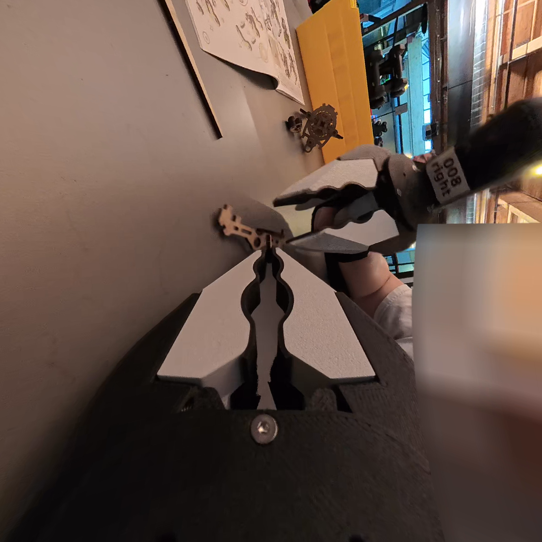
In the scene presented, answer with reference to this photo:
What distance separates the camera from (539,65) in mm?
3652

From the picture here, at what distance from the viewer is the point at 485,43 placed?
3.789 metres

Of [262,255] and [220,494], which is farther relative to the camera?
[262,255]

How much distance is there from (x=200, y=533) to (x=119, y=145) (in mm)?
121

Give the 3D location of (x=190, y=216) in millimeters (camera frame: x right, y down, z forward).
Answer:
(-44, -30, 125)

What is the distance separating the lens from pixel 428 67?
4.779 m

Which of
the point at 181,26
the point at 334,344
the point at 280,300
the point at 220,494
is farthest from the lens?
the point at 181,26

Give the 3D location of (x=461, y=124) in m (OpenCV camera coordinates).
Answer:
(3.984, -3.075, 4.758)

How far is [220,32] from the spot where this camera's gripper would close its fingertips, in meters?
0.170

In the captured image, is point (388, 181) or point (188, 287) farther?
point (388, 181)

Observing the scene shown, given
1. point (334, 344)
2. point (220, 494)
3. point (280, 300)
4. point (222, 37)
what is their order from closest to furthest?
point (220, 494) < point (334, 344) < point (280, 300) < point (222, 37)

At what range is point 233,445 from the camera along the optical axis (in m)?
0.048

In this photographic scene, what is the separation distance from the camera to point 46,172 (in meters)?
0.072

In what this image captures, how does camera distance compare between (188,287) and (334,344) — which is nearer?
(334,344)

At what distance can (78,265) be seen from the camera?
0.076 meters

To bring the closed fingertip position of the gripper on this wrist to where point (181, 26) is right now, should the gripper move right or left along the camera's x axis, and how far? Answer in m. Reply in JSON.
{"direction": "left", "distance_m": 0.053}

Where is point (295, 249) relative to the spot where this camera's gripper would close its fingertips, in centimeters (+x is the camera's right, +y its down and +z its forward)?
(3.0, -1.1, 12.1)

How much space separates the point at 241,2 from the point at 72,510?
0.310 metres

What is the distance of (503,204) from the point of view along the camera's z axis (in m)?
4.555

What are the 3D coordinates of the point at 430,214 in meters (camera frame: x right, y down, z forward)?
(0.150, -0.053, 0.213)

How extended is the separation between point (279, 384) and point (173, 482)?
0.155 m

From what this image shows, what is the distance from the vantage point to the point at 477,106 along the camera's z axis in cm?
422.2

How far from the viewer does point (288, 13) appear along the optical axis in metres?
0.378

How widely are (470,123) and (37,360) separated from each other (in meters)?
6.628

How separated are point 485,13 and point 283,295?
21.157ft

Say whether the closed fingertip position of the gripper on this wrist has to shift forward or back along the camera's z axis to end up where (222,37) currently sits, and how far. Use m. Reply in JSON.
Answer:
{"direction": "forward", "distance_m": 0.020}

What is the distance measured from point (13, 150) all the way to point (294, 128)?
11.71 inches
